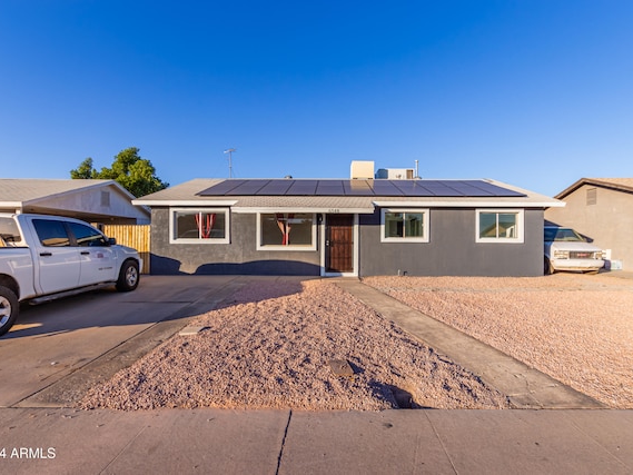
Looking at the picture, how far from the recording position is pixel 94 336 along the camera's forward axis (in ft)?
15.5

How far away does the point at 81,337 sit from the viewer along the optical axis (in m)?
4.70

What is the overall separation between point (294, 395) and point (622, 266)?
16.5 m

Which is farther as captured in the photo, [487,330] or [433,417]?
[487,330]

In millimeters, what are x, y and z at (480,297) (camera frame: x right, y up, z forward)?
(4021, -1476, 7164)

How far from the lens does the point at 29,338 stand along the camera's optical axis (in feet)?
15.3

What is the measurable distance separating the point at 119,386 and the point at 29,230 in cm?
414

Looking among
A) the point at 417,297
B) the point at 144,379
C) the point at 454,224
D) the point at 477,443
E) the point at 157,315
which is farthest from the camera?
the point at 454,224

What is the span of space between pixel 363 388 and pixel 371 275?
7561 millimetres

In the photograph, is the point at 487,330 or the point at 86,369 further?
the point at 487,330

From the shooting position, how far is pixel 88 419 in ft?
8.69

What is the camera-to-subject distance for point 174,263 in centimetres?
1088

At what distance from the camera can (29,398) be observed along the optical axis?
119 inches

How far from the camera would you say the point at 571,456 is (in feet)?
6.84

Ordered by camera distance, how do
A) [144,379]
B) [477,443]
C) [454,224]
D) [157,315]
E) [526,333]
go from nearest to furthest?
[477,443], [144,379], [526,333], [157,315], [454,224]

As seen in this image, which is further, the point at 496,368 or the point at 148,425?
the point at 496,368

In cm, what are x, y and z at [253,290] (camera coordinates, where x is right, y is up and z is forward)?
(-161, -138, 784)

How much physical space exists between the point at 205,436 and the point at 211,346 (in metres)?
1.78

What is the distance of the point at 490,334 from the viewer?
4633 millimetres

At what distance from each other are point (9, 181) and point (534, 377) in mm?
22060

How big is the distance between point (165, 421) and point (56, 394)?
1383 millimetres

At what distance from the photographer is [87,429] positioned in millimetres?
2517

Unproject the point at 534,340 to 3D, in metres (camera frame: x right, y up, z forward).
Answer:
(3.26, -1.55, 4.32)
